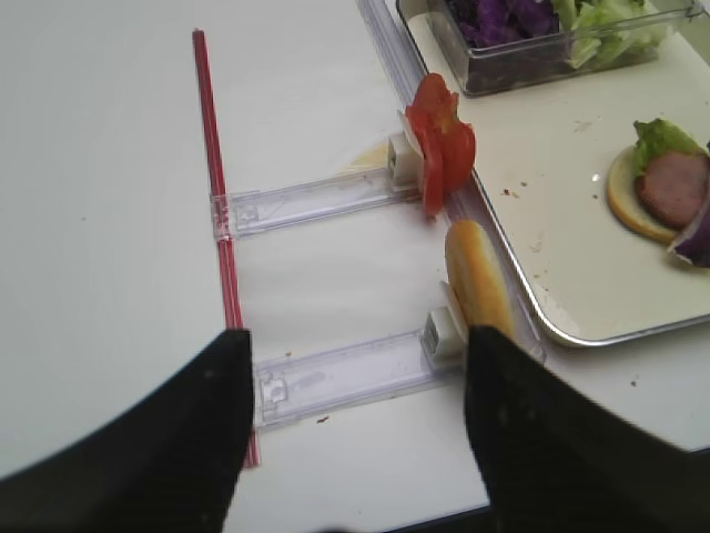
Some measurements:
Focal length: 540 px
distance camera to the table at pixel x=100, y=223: 0.40 meters
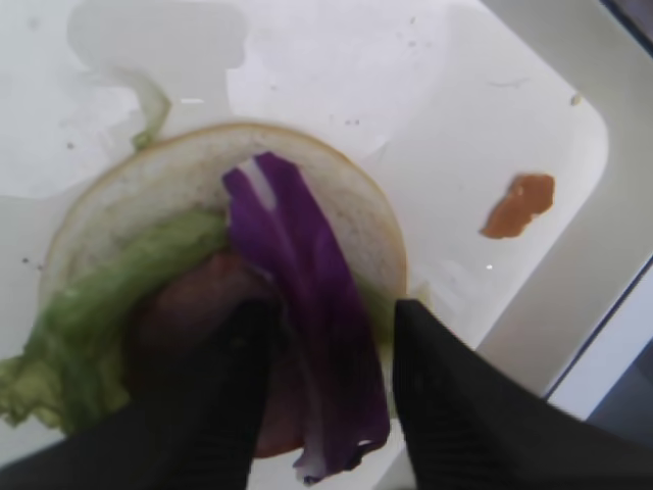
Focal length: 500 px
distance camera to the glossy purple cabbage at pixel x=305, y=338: 0.11 meters
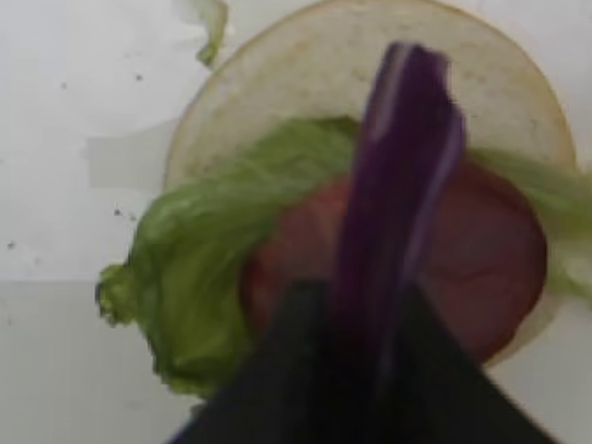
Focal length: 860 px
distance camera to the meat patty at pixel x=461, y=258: 0.17 meters
